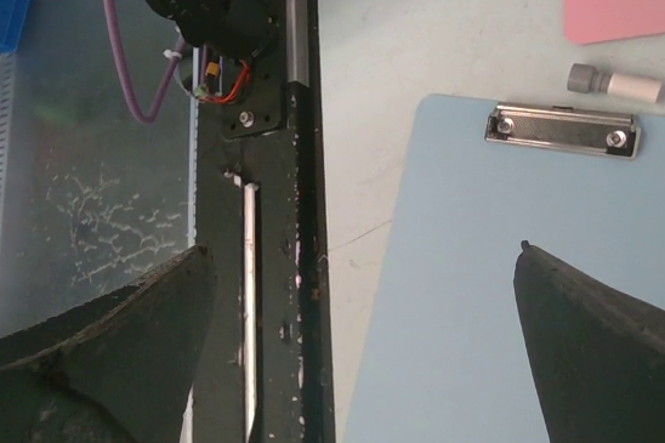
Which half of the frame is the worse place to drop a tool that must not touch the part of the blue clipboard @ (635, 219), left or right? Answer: Right.
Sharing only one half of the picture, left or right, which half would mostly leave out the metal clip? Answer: Left.
